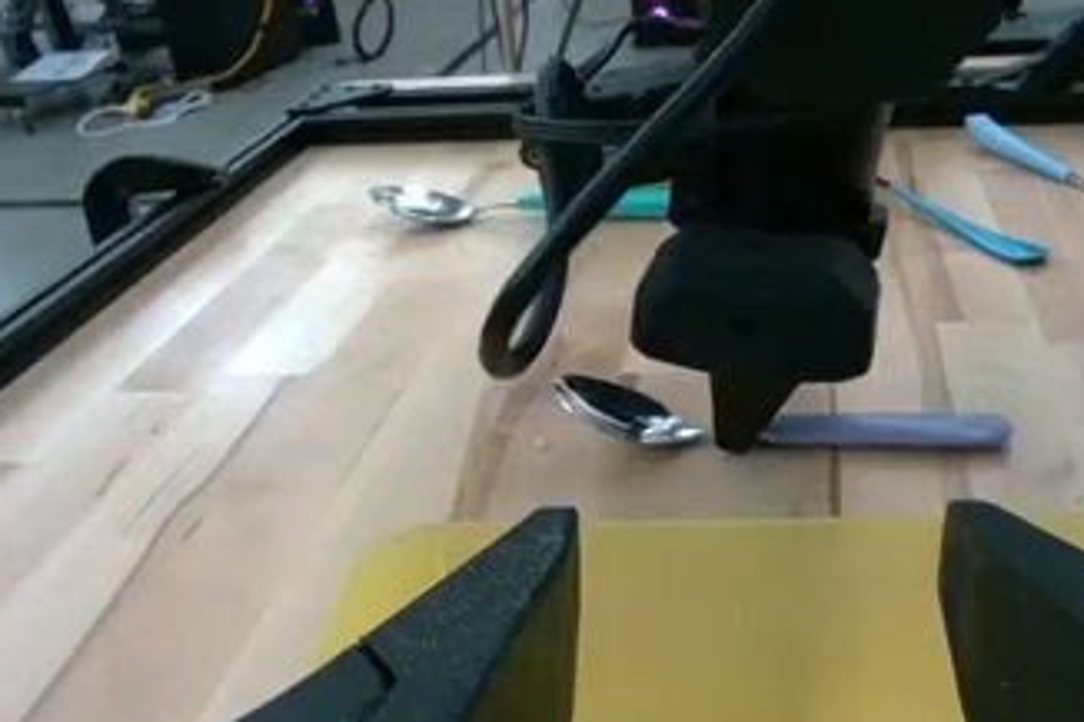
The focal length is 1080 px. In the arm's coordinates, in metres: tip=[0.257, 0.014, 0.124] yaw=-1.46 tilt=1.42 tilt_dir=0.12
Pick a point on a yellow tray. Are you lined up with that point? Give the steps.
Yellow tray: at (763, 627)
Where the gripper would land, going straight down: below the image
Error right in the image ≈ 0.007 m
Error up in the image ≈ 0.117 m
Image right, in the arm's axes = (cos(yaw), sin(yaw)) = (cos(-1.46), sin(-1.46)) = (0.111, -0.994)
Image up, in the arm's axes = (-sin(yaw), cos(yaw)) = (0.994, 0.111)
Move = error right × image right + error up × image up = 0.007 × (0.111, -0.994) + 0.117 × (0.994, 0.111) = (0.117, 0.006) m
New position = tip + move = (0.257, 0.014) + (0.117, 0.006) = (0.374, 0.020) m
Length of the move = √(0.117² + 0.006²) = 0.117 m
Lined up (within 0.02 m)? 0.117 ≥ 0.02, so no
